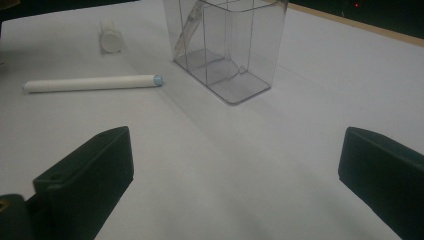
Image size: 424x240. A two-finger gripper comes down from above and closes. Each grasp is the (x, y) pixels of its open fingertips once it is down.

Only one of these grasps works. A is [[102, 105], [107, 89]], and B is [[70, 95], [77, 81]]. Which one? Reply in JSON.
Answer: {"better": "B", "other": "misses"}

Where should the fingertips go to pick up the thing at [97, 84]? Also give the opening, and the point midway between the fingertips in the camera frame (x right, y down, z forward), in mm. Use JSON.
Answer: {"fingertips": [[95, 99], [107, 75]], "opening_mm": 49, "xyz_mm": [-121, -37, 238]}

